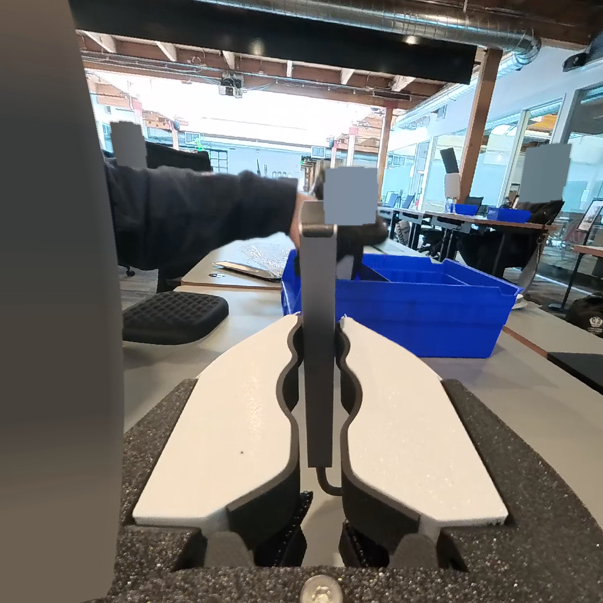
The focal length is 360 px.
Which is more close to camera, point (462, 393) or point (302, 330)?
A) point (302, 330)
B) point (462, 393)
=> B
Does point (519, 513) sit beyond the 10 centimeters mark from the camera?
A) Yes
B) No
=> B
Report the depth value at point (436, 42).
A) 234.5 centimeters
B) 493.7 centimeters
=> B
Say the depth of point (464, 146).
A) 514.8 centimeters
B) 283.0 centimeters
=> A
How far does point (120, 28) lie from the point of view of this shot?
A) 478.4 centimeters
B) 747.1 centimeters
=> A
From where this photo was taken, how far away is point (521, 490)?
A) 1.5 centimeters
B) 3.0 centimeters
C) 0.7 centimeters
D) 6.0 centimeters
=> D
